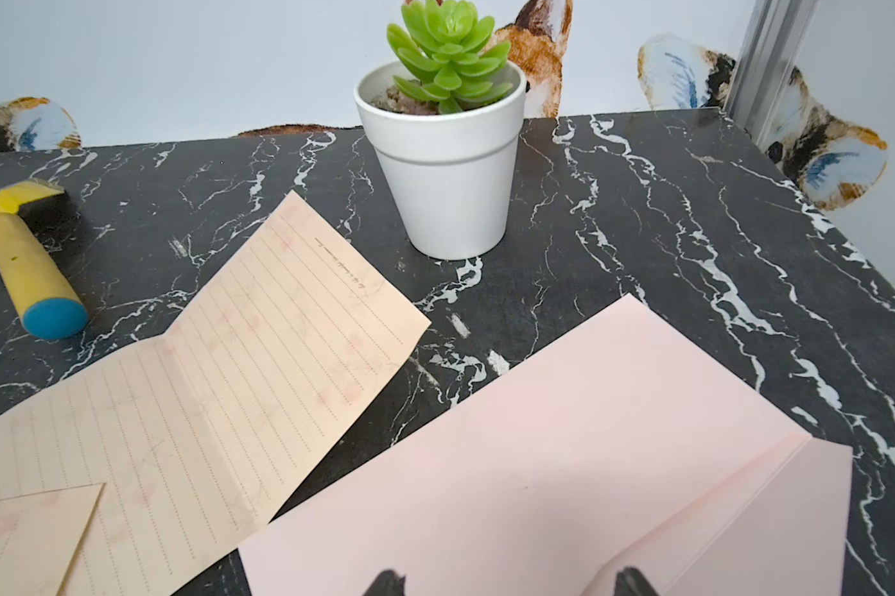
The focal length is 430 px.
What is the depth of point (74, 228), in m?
0.302
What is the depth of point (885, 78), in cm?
31.1
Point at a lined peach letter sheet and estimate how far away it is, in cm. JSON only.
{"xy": [208, 415], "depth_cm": 20.3}
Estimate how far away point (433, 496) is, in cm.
17.6
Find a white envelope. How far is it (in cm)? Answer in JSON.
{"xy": [615, 458], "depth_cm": 18.5}
